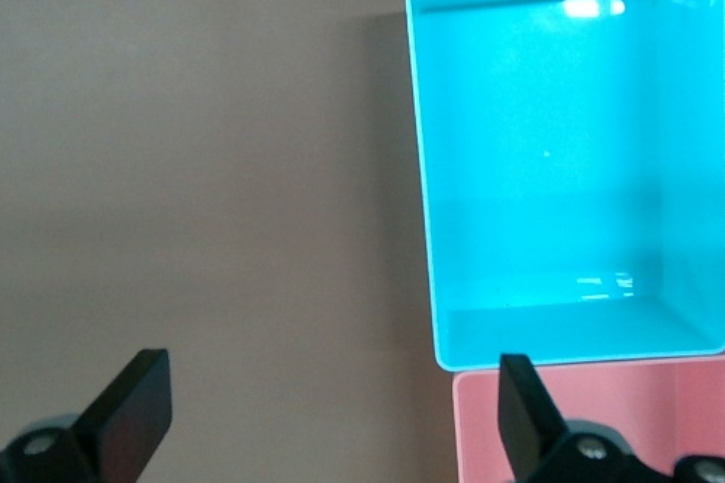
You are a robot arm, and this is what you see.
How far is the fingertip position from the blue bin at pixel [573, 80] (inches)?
17.3
